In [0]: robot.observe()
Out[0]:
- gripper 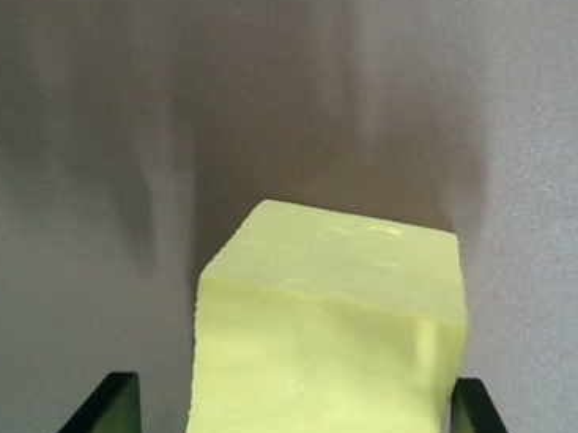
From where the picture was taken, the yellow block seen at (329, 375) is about 5.5 inches away.
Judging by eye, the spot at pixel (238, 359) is 5.7 inches from the camera.
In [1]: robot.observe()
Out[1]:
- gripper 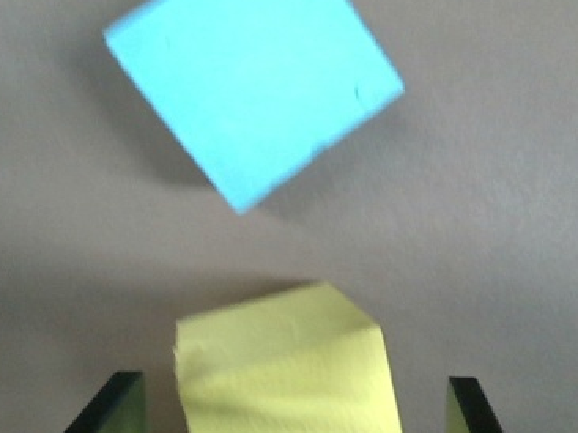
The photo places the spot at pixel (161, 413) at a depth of 9.3 inches.
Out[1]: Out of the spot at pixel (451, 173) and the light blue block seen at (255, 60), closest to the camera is the light blue block seen at (255, 60).
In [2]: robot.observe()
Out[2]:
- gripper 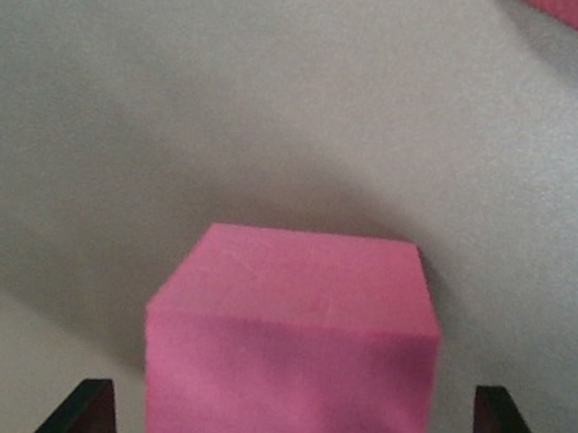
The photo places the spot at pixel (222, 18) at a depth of 6.4 inches.
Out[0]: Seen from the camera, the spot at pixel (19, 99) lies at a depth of 7.8 inches.
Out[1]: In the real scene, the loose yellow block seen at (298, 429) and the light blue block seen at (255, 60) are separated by 4.1 inches, point to point.
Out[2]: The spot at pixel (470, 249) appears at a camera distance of 6.9 inches.
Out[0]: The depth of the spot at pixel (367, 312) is 5.3 inches.
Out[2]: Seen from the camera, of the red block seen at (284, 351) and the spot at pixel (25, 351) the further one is the spot at pixel (25, 351).
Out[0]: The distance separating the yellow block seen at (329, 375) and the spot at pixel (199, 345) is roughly 1.2 inches.
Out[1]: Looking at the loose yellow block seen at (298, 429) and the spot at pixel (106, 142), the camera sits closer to the loose yellow block seen at (298, 429).
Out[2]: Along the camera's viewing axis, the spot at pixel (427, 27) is 6.2 inches out.
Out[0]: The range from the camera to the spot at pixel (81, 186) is 8.0 inches.
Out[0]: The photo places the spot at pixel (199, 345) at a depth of 5.7 inches.
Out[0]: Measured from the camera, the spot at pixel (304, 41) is 6.9 inches away.
